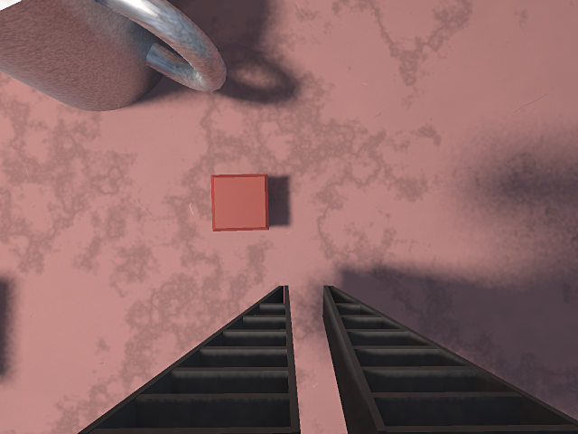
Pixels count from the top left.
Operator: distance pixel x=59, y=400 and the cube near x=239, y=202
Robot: approx. 13.2 cm
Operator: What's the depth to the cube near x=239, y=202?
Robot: approx. 18.6 cm
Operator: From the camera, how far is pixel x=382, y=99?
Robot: approx. 21.4 cm
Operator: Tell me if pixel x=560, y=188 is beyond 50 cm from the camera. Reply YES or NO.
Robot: NO
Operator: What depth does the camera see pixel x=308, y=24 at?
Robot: approx. 21.0 cm
